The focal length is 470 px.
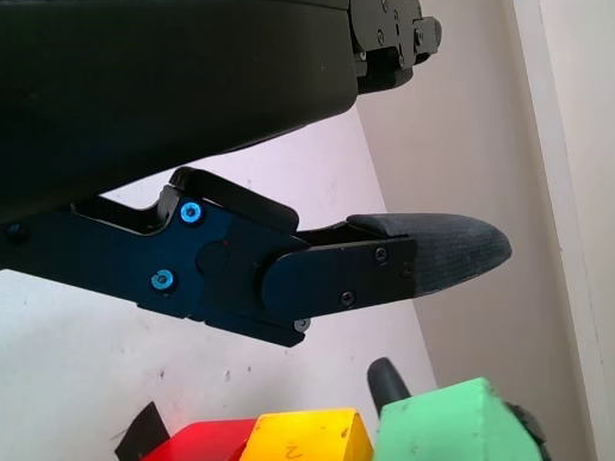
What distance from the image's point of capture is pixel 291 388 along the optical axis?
12.15 inches

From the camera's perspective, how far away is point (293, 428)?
0.186 metres

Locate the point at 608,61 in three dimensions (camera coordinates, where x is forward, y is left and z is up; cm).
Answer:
(45.8, -30.6, 17.2)

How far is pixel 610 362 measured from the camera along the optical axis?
1.932 feet

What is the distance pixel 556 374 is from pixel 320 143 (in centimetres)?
45.8

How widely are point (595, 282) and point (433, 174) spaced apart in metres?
0.235

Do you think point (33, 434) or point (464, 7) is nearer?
point (33, 434)

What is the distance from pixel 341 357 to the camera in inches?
15.15

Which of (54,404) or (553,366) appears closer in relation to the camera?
(54,404)

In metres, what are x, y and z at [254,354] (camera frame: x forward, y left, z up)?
(0.277, 0.031, -0.072)

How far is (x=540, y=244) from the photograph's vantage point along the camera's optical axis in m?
0.556

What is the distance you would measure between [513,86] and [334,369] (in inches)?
13.99

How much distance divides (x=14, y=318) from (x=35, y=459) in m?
0.048

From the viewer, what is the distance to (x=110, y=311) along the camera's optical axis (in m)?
0.198

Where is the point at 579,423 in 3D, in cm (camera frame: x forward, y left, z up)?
(63.7, -37.3, -26.4)

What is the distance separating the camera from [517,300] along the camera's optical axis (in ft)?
1.945

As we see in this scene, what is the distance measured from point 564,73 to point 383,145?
0.681ft

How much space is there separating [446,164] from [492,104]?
8.5cm

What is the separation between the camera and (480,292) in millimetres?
604

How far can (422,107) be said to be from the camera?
53.2 centimetres

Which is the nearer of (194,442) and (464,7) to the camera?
(194,442)
